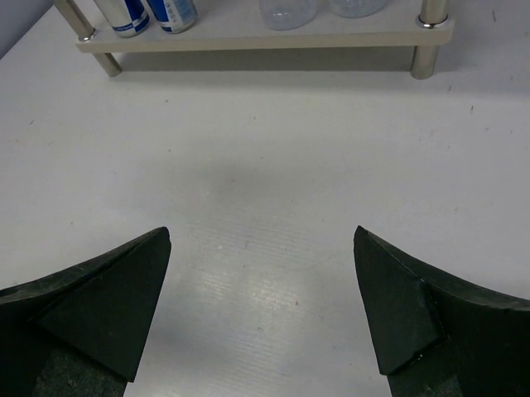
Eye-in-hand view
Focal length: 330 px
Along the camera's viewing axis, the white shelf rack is thirty-two centimetres out.
